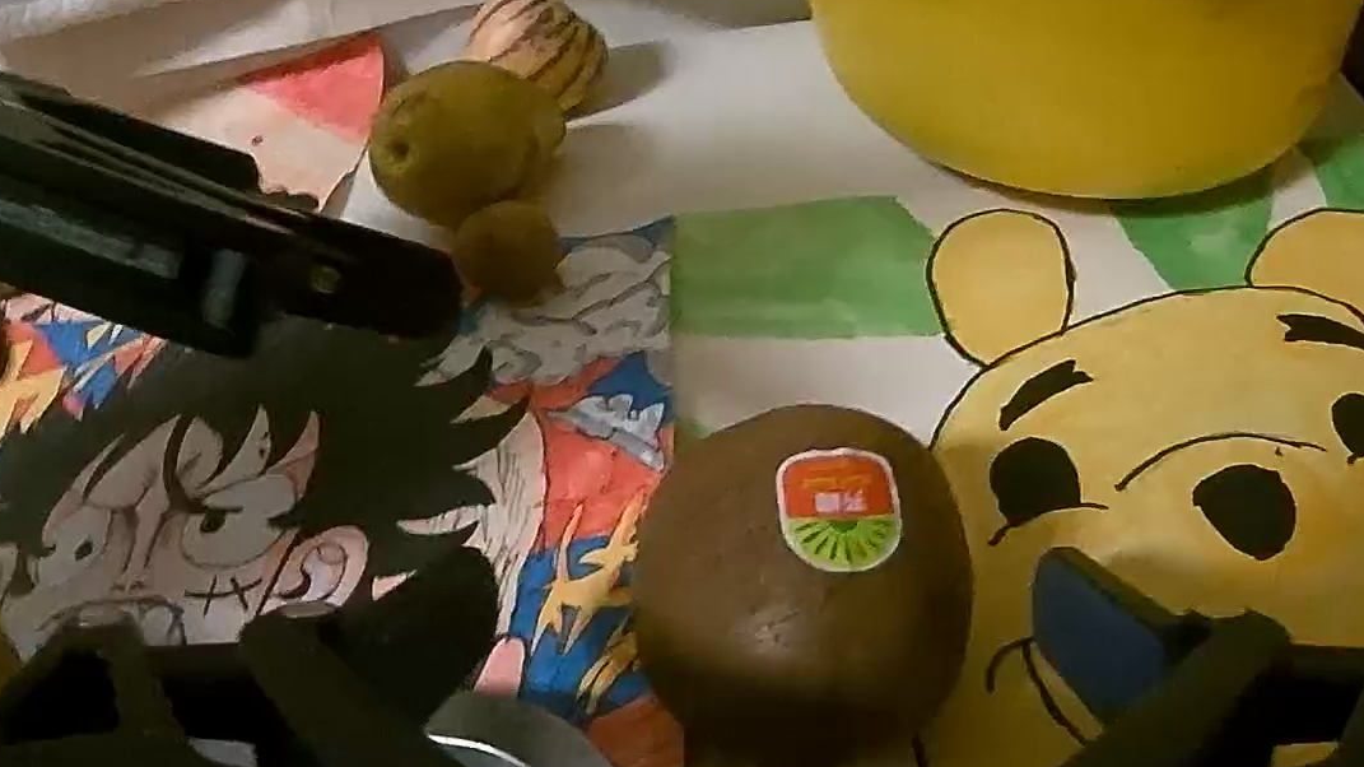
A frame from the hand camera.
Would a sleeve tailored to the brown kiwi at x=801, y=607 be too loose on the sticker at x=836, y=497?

yes

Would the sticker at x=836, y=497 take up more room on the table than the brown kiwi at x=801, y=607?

no

